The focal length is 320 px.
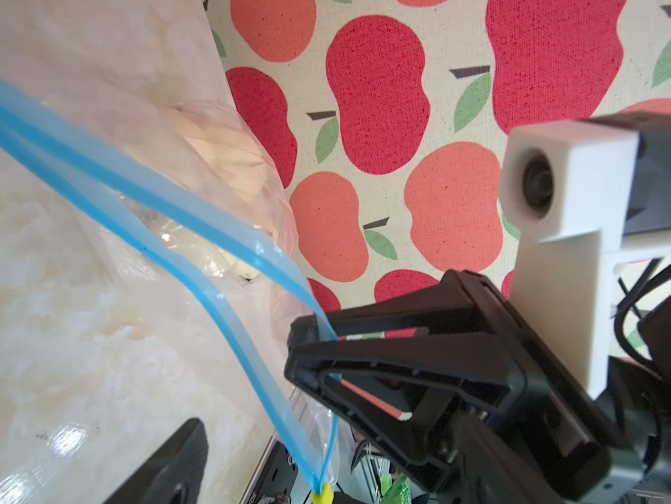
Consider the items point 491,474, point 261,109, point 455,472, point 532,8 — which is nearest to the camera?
point 491,474

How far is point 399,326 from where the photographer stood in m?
0.139

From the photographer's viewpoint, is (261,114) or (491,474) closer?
(491,474)

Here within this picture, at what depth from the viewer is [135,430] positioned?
0.268 meters

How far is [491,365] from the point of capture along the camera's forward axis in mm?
112

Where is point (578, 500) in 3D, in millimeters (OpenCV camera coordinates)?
(77, 74, 101)

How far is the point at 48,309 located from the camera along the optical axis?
0.220 metres

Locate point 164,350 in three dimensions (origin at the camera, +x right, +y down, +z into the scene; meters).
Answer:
(-0.162, 0.087, 0.300)

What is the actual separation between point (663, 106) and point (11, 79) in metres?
0.600

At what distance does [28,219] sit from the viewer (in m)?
0.214

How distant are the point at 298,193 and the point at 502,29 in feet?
1.114

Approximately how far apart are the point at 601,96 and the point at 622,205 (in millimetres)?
380

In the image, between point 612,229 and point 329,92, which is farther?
point 329,92

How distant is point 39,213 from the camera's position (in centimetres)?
22.0

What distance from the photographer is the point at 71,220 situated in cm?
23.8

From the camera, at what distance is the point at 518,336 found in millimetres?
130

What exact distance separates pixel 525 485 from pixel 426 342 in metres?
0.053

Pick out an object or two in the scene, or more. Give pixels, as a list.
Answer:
- yellow slider (321, 499)
